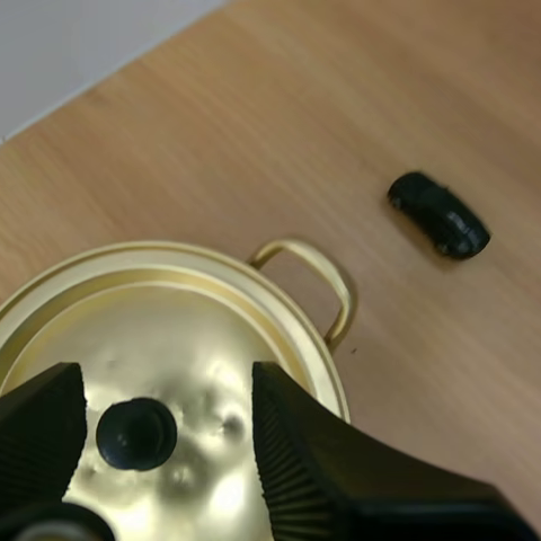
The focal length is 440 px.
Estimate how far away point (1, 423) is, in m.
0.080
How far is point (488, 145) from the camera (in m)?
0.311
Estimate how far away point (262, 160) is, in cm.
30.9
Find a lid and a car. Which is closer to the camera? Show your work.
Lid: at (167, 324), depth ≈ 19.9 cm
Car: at (455, 230), depth ≈ 26.7 cm
Compare the depths: 19.9 < 26.7
Closer to the camera: lid
